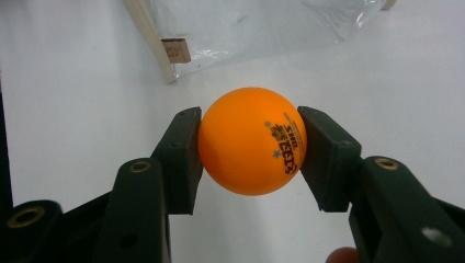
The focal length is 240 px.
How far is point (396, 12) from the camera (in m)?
0.228
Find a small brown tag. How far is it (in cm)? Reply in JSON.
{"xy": [174, 45], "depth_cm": 17.5}
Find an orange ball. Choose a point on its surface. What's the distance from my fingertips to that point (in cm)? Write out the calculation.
Where the fingertips would meet: pixel (250, 149), depth ~ 11.2 cm
Orange ball: pixel (252, 135), depth ~ 8.4 cm
Forward = object depth - fingertip depth = 8.4 - 11.2 = -2.8 cm
Right of the fingertips ~ -0.1 cm
Down from the fingertips ~ -0.7 cm
Straight-line distance = sqrt(forward**2 + right**2 + down**2) = sqrt((-2.8)**2 + (-0.1)**2 + (-0.7)**2) = 2.9 cm
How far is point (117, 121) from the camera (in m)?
0.222
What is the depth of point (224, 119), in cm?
8.9
